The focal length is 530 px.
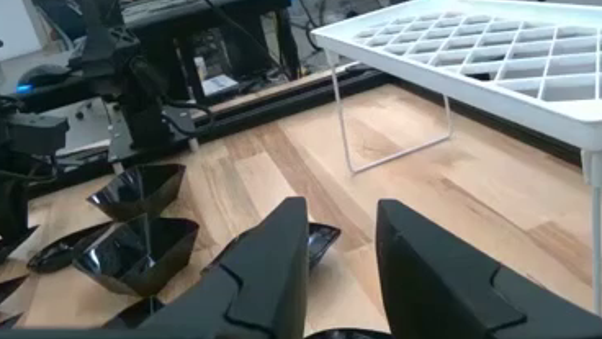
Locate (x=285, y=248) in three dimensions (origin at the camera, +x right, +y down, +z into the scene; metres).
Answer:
(-0.002, 0.012, 0.082)

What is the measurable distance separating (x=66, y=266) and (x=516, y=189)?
42.6 cm

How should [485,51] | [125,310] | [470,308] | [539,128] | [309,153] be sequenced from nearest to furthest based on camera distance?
[470,308] → [539,128] → [485,51] → [125,310] → [309,153]

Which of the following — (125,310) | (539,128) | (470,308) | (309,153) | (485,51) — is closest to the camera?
(470,308)

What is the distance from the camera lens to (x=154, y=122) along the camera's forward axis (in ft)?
2.33

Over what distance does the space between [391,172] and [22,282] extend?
0.37 meters

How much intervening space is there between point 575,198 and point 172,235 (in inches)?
13.35

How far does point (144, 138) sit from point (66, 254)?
226 millimetres

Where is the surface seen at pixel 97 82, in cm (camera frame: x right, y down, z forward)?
(-26.7, -11.4, 68.2)

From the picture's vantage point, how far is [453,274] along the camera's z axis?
7.4 centimetres

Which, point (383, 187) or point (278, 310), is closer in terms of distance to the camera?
point (278, 310)

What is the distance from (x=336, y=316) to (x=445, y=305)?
1.031 ft

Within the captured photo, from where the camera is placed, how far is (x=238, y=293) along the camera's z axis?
67 mm

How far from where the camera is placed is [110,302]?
444 millimetres

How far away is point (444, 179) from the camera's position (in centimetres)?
50.7

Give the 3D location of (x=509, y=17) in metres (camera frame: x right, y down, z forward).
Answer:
(0.164, -0.120, 0.411)

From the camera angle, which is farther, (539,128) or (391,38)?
(391,38)

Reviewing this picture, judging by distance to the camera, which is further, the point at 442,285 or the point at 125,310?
the point at 125,310

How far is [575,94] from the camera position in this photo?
25.7cm

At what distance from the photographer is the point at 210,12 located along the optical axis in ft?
3.85

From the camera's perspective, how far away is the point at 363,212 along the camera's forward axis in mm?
484

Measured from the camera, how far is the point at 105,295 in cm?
45.5
